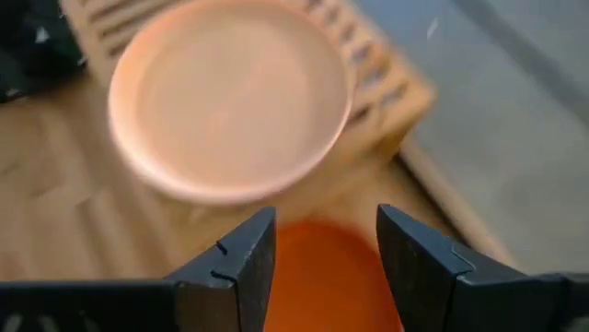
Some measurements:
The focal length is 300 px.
Check whether the distance from the camera to the spot at [113, 195] exceeds 20 cm. Return a boolean.
Answer: True
Distance of the spot at [83, 177] from the lens?
Answer: 42.7 cm.
What's the z-distance of the spot at [179, 77] from the camera?
Answer: 24.9 cm.
distance from camera to the spot at [469, 81]?
Answer: 144.4 cm.
Between the spot at [221, 219] and the spot at [521, 25], which is further from where the shot was taken?
Answer: The spot at [521, 25].
What depth would a depth sensor at the camera report for the spot at [526, 47]?
Answer: 150.2 cm.
Length of the straight line joining the spot at [179, 77] and the spot at [221, 219]?
Answer: 12.3 cm.
